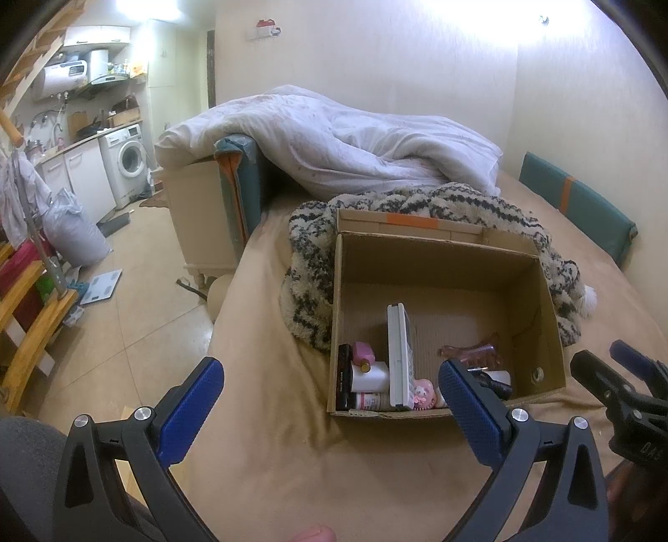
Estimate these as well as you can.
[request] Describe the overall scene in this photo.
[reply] A wide-angle view shows an open cardboard box holding assorted small items on a tan-covered bed, with a patterned blanket and a pale duvet behind it. Blue-padded gripper jaws reach in from the bottom of the frame. To the left are wooden stairs and a kitchen area with a front-loading washing machine.
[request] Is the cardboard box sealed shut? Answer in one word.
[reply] No
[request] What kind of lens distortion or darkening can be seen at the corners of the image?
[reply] Wide-angle fisheye curvature with dark corners
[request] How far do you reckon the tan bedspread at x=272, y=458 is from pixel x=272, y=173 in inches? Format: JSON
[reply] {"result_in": 25.6}
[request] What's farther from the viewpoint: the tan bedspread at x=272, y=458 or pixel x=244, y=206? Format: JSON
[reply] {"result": "pixel x=244, y=206"}
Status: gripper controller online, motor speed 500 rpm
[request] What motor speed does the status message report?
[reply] 500 rpm
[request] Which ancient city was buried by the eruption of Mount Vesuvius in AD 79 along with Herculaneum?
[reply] Pompeii
